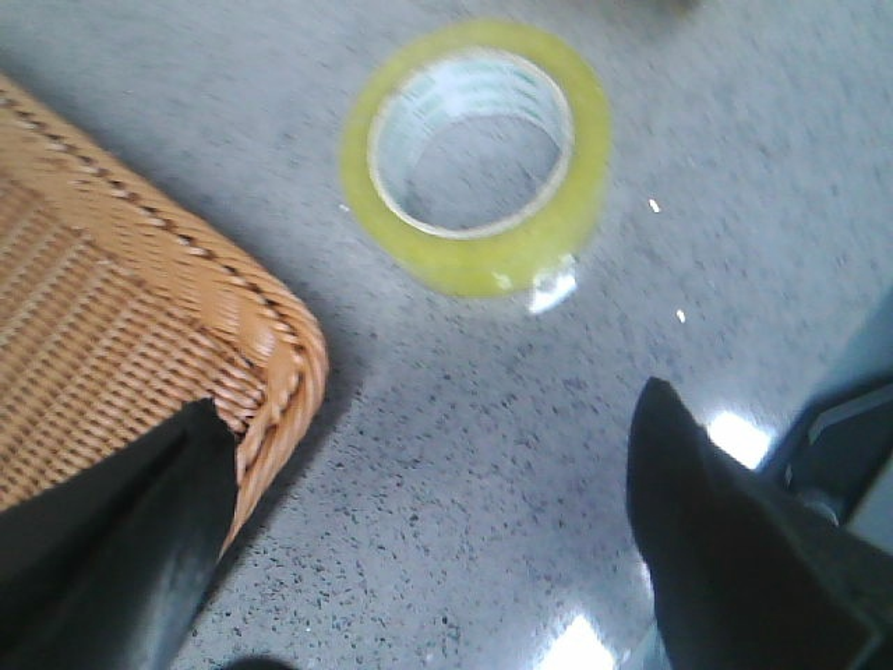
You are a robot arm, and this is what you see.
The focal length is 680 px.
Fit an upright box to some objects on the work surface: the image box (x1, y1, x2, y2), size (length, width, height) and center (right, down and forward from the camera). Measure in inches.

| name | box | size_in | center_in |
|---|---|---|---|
| clear yellow tape roll | [342, 20, 610, 296] | [4.3, 4.1, 1.9] | [0.6, -2.8, 11.5] |

